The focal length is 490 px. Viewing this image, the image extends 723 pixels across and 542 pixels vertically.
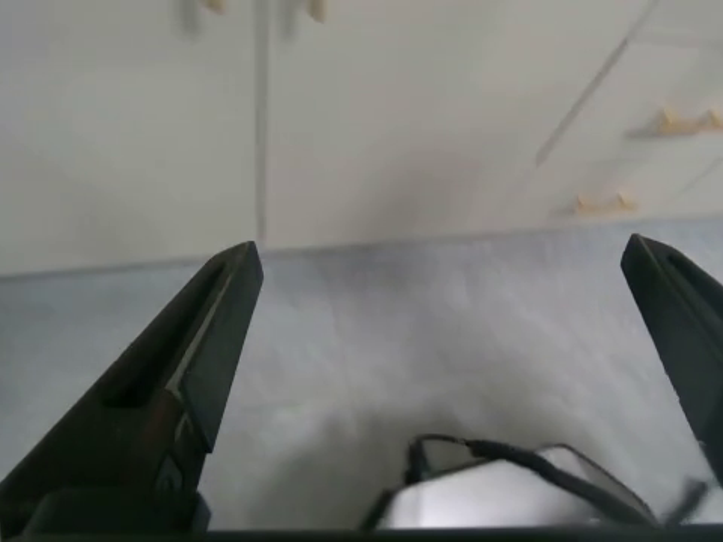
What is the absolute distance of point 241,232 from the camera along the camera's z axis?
2.306ft

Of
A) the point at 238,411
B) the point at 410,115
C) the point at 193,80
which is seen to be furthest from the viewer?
the point at 238,411

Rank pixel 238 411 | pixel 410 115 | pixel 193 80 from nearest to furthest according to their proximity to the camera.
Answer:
pixel 193 80 < pixel 410 115 < pixel 238 411

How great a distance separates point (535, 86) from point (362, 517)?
659 millimetres

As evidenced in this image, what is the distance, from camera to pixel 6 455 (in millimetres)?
712

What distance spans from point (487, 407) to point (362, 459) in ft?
0.805

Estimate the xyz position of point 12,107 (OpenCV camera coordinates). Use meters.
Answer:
(-0.292, -0.138, 0.442)

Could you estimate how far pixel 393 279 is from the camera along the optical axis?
93.3 cm

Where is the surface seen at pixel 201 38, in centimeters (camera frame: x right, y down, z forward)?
(-12.7, -18.7, 40.7)

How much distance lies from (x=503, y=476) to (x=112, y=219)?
0.573 m

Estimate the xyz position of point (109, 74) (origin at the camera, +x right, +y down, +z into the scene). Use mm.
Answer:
(-207, -163, 426)

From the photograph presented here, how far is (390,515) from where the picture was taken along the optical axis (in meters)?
0.569

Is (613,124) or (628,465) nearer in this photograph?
(613,124)

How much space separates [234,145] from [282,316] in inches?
15.39

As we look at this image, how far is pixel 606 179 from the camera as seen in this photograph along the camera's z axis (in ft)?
2.518

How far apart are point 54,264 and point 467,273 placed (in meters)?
0.679

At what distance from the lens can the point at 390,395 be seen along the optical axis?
0.844 metres

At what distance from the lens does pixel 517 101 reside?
21.65 inches

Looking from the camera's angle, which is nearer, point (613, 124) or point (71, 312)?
point (613, 124)

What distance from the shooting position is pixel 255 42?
420mm

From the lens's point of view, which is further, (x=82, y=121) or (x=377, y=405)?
(x=377, y=405)

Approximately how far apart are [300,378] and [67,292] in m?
0.390

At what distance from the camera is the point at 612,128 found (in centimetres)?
63.2
